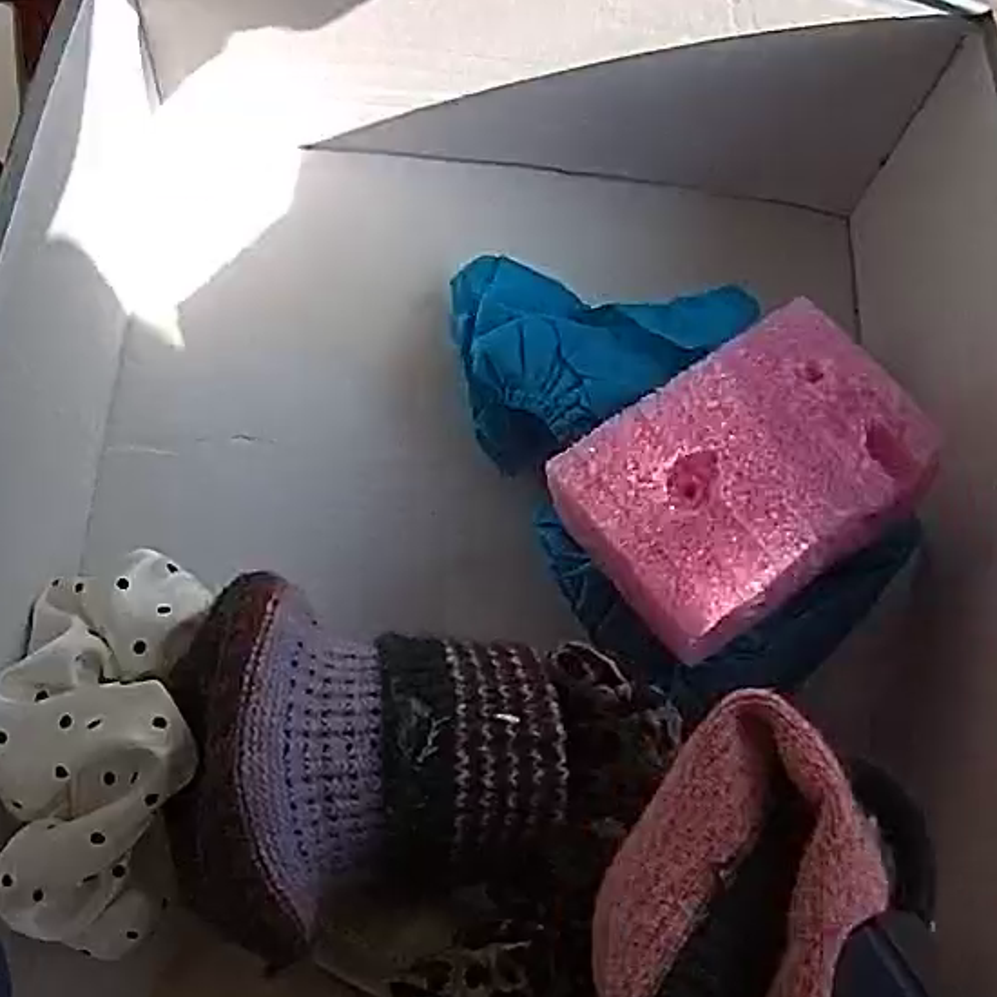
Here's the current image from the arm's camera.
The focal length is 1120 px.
the pink foam block at (773,455) width, estimated:
0.049 m
camera range to the pink foam block at (773,455):
0.209 m
